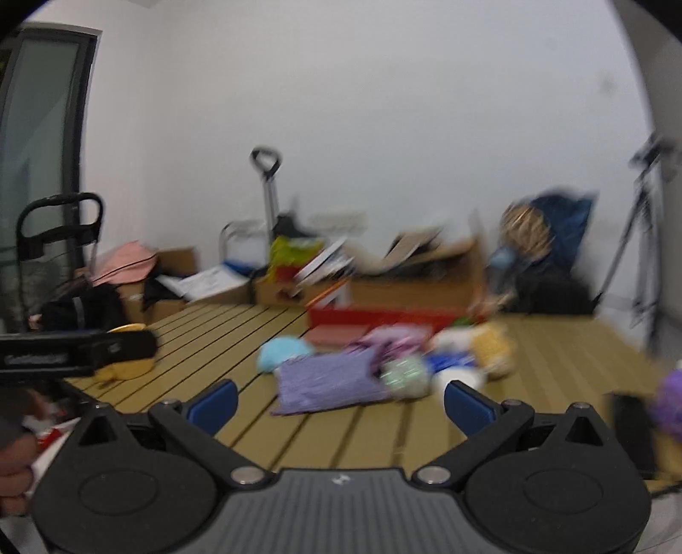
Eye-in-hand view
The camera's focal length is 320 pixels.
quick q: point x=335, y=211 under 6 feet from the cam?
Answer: Yep
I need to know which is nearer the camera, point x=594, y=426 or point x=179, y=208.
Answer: Looks like point x=594, y=426.
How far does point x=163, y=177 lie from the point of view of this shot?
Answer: Approximately 5.3 feet.
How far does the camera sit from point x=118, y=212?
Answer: Approximately 5.5 feet.
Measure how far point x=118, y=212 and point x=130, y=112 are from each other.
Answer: ~2.5 feet
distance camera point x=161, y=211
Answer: Roughly 5.5 feet from the viewpoint.
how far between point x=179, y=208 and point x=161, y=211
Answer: Best guess: 0.6 feet.
